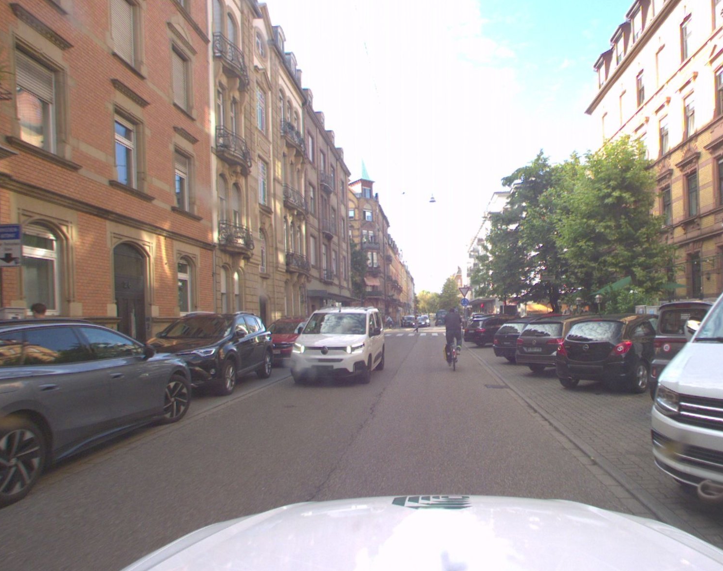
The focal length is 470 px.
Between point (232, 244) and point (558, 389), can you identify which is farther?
point (232, 244)

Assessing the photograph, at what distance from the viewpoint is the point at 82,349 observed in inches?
215

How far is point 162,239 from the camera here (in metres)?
15.1

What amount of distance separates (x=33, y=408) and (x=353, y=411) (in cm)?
430

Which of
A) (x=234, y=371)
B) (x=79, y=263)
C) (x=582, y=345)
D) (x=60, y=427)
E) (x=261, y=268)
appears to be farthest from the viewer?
(x=261, y=268)

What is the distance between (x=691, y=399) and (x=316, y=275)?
31.1m

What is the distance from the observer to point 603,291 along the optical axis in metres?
22.7

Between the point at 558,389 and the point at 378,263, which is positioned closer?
the point at 558,389

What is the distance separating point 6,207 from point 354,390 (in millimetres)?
7397

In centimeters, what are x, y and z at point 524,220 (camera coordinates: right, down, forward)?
(1123, -441, 3132)

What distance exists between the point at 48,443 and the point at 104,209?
9.05 metres

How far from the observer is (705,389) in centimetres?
309

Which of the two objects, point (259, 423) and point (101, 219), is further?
point (101, 219)

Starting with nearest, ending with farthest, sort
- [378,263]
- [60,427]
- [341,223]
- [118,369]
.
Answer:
[60,427] < [118,369] < [341,223] < [378,263]

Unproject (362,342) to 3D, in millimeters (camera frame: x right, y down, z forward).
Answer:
(85, 1314, 10913)

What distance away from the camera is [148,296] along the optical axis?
47.4 ft

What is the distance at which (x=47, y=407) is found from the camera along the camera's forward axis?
475 centimetres

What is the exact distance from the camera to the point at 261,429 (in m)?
6.68

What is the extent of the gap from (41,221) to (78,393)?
7.25 metres

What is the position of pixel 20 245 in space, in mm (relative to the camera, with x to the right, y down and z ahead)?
(-5839, -652, 9198)

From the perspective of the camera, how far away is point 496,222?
3321 centimetres

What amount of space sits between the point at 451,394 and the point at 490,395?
78 cm

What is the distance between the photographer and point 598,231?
20.0m
